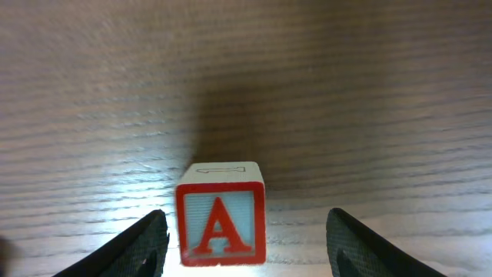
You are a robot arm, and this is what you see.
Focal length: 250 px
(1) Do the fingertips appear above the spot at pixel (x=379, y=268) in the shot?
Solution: Yes
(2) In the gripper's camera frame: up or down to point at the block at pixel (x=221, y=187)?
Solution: Up
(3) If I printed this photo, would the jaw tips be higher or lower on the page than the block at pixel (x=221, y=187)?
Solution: Lower
